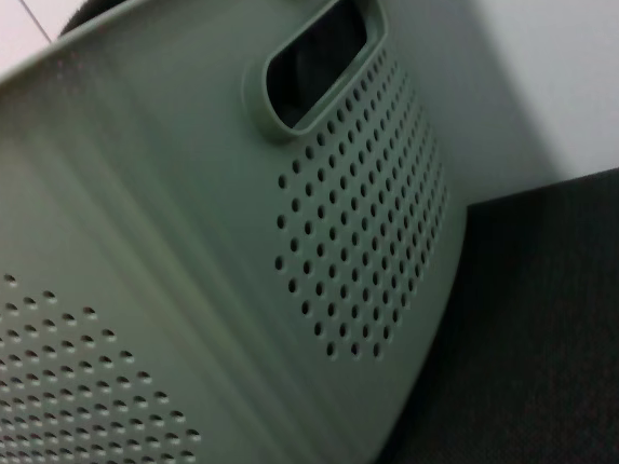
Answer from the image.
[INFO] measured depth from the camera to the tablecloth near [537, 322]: 29 centimetres
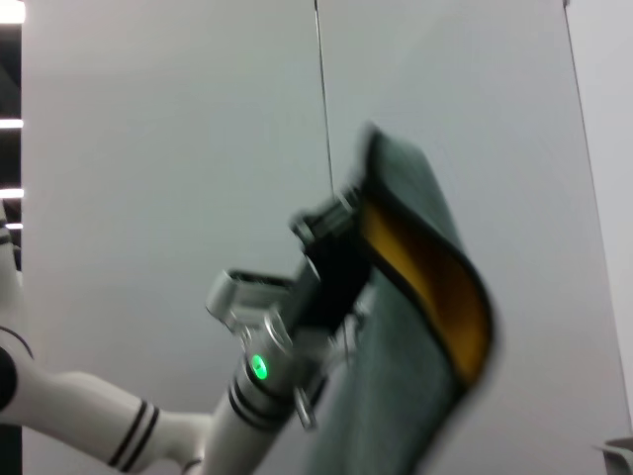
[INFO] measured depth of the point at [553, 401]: 77 centimetres
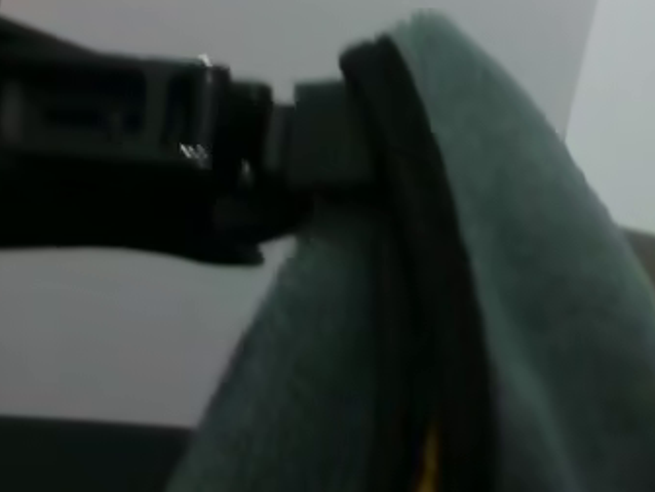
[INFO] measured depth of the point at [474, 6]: 74 centimetres
